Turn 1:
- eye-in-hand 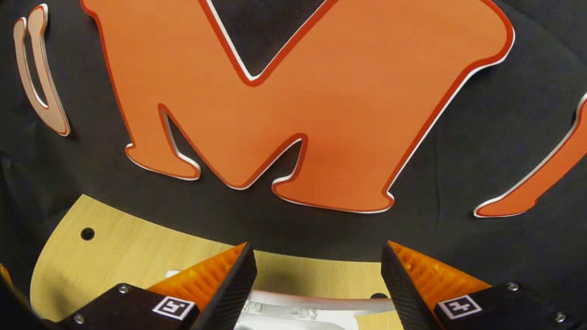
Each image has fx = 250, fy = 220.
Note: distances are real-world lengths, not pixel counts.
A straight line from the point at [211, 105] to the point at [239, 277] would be 144 mm long.
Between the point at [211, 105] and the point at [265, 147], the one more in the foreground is the point at [211, 105].
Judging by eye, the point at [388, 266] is 128 mm from the camera.
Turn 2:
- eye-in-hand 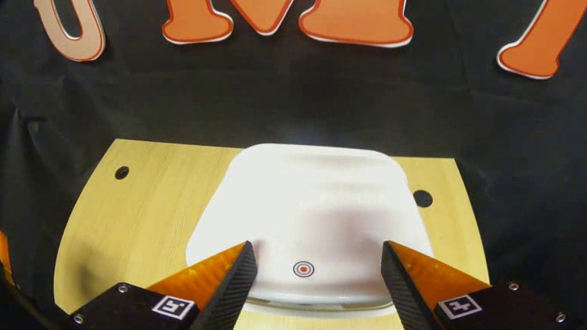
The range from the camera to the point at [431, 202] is 469 mm.
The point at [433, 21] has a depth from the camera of 218 mm.
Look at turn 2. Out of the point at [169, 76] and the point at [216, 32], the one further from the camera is the point at [169, 76].
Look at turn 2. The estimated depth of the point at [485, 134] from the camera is 408 mm.
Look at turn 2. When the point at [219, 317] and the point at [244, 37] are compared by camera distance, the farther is the point at [244, 37].
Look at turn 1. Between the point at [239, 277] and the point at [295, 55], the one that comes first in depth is the point at [239, 277].
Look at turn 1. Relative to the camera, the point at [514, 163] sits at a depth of 199 mm.
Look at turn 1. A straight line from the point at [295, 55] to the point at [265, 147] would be 98 mm long.
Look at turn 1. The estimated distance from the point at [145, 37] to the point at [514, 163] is 396 mm.
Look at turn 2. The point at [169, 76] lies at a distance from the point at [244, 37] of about 183 mm.
